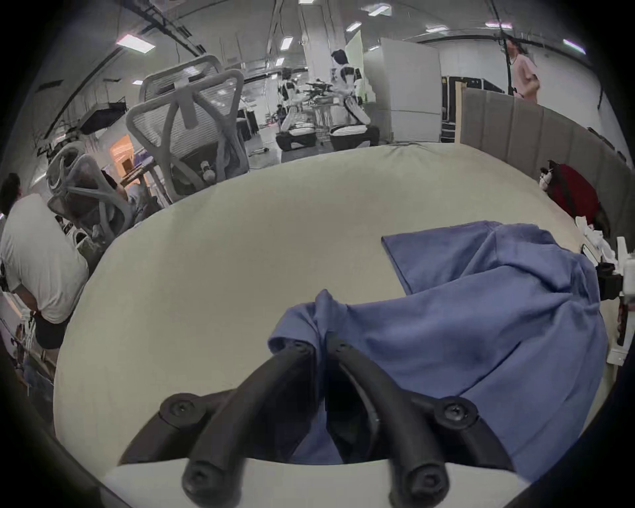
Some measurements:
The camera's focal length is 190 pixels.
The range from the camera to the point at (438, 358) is twelve centimetres.
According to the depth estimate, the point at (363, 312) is sixteen centimetres from the camera.
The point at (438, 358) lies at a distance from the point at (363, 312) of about eight centimetres.
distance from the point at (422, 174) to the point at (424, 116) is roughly two hundred eighty-seven centimetres
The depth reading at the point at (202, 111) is fifty centimetres.
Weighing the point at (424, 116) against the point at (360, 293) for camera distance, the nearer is the point at (360, 293).
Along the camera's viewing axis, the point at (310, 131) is two hundred eighty-one centimetres out.
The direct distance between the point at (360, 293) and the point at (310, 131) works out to three hundred thirty-nine centimetres.
